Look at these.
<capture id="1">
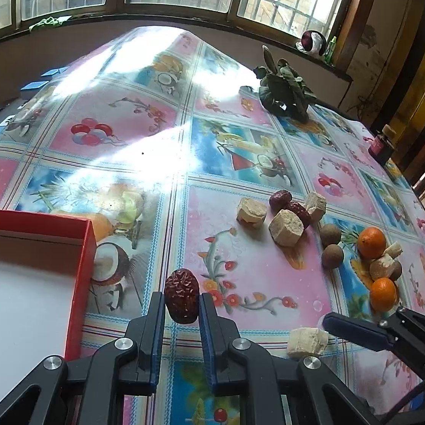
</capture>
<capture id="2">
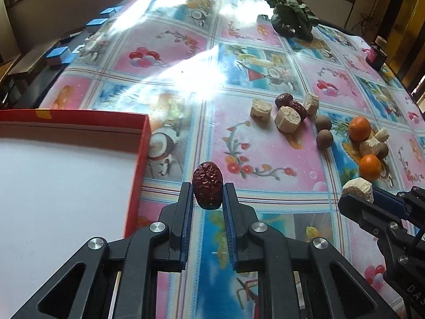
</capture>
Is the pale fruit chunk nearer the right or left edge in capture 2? right
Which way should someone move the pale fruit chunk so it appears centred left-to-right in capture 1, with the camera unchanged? left
